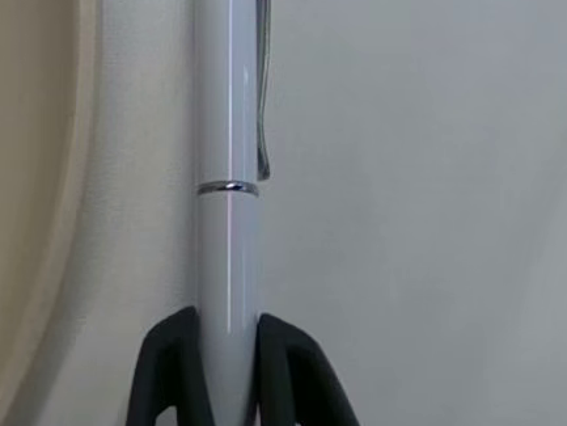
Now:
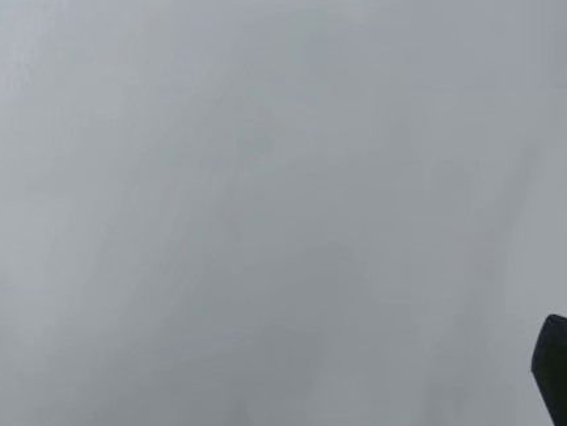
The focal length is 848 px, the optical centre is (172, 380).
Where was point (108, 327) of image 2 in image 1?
[362, 282]
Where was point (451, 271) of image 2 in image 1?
out of view
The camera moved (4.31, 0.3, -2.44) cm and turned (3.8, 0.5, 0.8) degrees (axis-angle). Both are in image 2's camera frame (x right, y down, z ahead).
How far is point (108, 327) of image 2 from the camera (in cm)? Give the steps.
Match in image 1: (362, 282)
Lens distortion: small
With the camera's turn undone = (362, 282) rotated by (-3.8, -0.5, -0.8) degrees = (352, 336)
Parallax in x = 352 - 108 = 244 px
Pixels from centre = 352 - 172 = 180 px
Depth = (focal length * move right - pixels from centre * move ahead) / parallax = (848 * 4.31 - 180 * (-2.44)) / 244 = (3654.88 - (-439.2)) / 244 = 4094.08 / 244 = 16.8 cm
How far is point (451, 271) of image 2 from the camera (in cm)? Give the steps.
Match in image 1: out of view, so can't triangulate
Depth ≈ 17.8 cm
